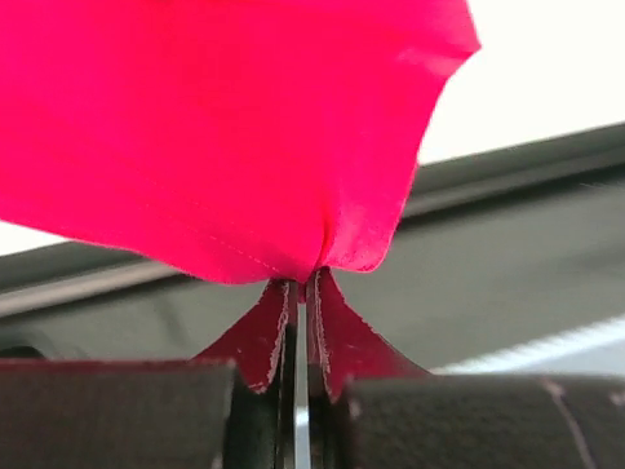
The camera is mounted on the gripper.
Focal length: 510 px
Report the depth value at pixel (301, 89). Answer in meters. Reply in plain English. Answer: That's 0.14 meters.
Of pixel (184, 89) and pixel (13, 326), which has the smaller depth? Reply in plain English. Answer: Looks like pixel (184, 89).
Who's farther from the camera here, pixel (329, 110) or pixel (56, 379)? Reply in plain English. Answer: Pixel (329, 110) lies farther out.
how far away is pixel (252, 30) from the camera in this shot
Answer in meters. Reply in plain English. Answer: 0.12 meters or so.
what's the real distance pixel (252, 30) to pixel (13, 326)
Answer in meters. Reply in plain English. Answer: Roughly 0.16 meters in a straight line.
